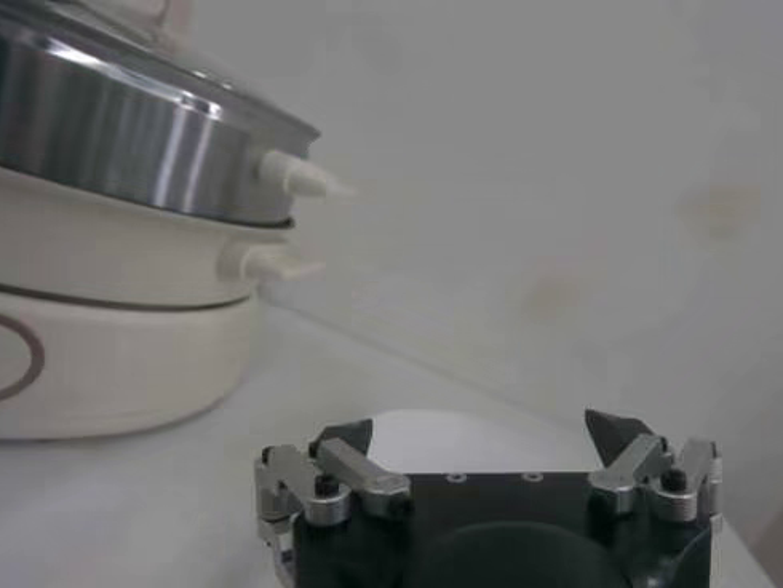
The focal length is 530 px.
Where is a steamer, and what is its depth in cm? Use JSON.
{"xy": [87, 138], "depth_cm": 24.5}
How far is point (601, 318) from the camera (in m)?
0.66
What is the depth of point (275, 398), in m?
0.45
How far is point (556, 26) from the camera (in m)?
0.60
